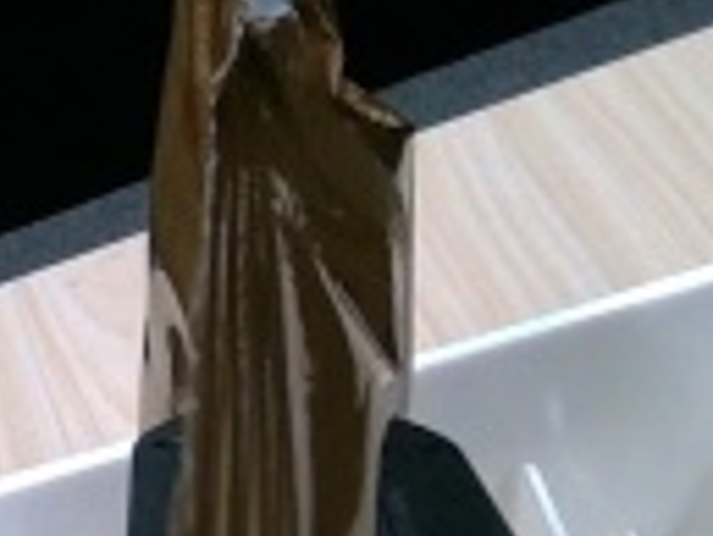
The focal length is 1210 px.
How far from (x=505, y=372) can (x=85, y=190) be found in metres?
0.905

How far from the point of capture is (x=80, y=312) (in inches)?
14.92

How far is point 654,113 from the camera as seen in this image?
407mm

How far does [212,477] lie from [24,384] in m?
0.302

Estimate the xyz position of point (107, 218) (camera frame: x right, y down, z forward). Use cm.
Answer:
(-23.4, -4.7, 112.0)

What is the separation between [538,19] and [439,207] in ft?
2.652

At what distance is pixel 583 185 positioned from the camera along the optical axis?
0.388 meters

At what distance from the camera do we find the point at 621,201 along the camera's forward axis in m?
0.381

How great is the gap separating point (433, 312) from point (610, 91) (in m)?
0.107

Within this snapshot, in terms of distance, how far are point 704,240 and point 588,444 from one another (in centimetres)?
13.0

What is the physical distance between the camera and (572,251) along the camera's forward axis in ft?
1.212

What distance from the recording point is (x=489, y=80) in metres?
1.140

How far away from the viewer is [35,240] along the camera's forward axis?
1.116 meters

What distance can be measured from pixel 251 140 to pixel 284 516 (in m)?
0.024

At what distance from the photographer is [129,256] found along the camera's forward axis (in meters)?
0.391

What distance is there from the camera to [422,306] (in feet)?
1.190

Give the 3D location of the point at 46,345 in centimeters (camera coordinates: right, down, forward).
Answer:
(-9.8, 2.4, 37.2)

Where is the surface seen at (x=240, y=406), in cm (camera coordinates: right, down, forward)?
(-0.7, 0.9, 7.5)
